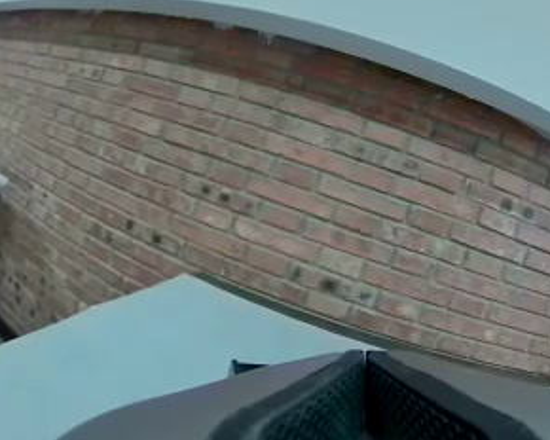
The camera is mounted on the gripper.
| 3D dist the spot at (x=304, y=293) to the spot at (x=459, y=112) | 62.1 centimetres |
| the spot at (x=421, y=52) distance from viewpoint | 50.3 centimetres |
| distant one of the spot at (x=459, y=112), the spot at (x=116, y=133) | the spot at (x=116, y=133) |
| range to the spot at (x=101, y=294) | 89.9 centimetres |
